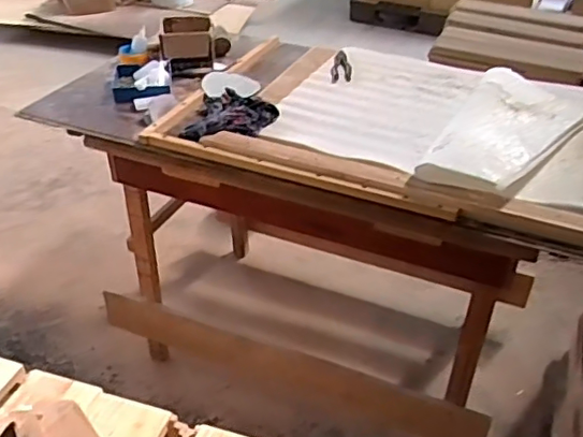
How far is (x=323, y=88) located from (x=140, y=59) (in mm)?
494

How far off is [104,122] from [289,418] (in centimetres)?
87.6

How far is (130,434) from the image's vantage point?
705mm

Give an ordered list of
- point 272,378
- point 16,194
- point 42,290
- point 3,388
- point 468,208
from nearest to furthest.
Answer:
1. point 3,388
2. point 468,208
3. point 272,378
4. point 42,290
5. point 16,194

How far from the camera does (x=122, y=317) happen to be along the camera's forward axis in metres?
1.735

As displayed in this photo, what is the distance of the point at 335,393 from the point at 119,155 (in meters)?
0.789

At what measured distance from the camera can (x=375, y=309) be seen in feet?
6.580

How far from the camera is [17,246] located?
7.268 ft

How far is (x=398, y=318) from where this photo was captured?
1.954 m

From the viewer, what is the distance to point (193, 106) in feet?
4.738

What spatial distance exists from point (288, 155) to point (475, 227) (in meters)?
0.400

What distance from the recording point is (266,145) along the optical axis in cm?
127.8

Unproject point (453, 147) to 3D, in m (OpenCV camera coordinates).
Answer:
(0.317, -0.139, 1.196)

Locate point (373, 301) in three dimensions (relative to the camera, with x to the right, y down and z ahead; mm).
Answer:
(282, 285, 2132)

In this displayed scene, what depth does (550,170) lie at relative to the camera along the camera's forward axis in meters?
1.215

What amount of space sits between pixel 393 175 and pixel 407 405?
0.618 m

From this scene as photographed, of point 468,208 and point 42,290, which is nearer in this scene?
point 468,208

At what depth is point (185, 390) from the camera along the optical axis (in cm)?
170.5

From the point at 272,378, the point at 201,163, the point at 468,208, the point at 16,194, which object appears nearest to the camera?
the point at 468,208

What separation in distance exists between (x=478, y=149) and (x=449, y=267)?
0.247 metres

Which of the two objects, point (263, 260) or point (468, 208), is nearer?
point (468, 208)

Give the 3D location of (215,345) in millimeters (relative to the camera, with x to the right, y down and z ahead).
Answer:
(-204, 339, 1670)

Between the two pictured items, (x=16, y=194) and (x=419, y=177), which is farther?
(x=16, y=194)
